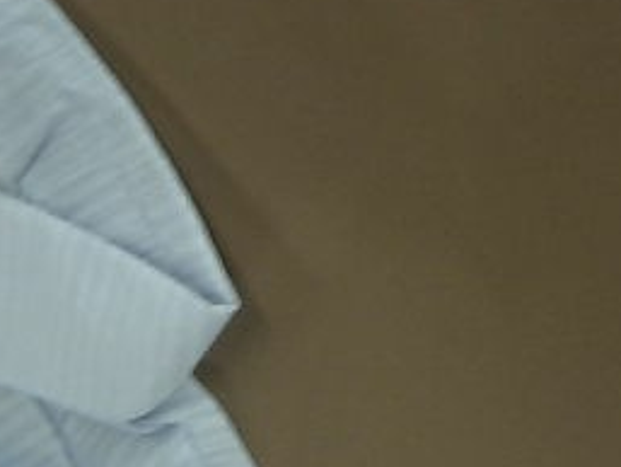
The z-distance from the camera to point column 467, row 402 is 11.1 inches.
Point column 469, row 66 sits 10.0 inches from the camera.
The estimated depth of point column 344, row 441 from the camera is 11.7 inches.
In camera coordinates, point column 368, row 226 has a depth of 10.8 inches.
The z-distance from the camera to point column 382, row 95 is 10.3 inches.
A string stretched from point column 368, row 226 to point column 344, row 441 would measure 2.3 inches.
